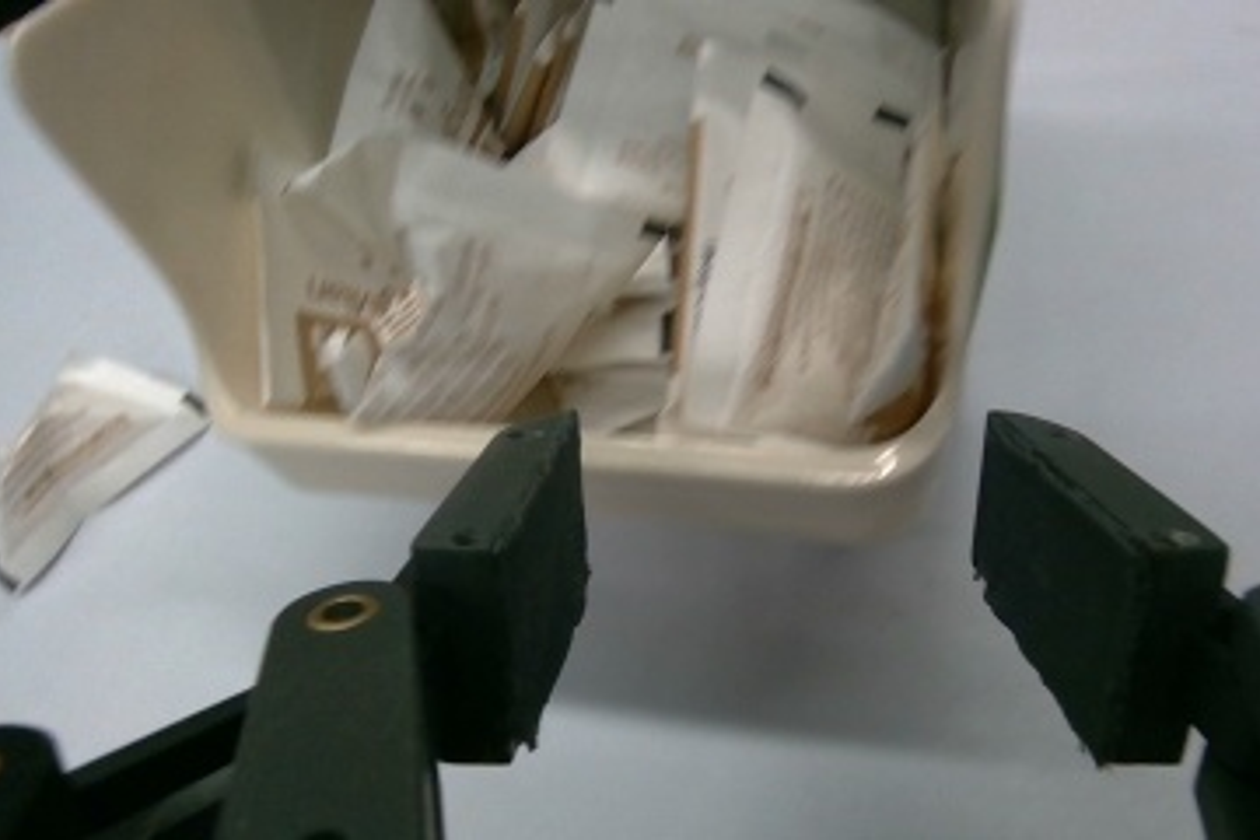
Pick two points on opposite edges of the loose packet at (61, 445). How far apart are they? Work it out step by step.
Real size ≈ 3.1 cm
Opposite edges: (33, 414), (110, 500)
Size in pixels = √((110 − 33)² + (500 − 414)²) = 115 px
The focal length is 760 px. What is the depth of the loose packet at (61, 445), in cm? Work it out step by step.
Distance from the camera = focal length × real size ÷ size in pixels = 760 × 3.1 ÷ 115 = 20.5 cm
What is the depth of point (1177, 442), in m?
0.17
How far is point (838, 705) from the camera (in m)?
0.15
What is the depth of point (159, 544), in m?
0.20
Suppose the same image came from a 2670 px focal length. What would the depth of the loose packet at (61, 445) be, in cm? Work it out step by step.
Distance from the camera = focal length × real size ÷ size in pixels = 2670 × 3.1 ÷ 115 = 72.0 cm
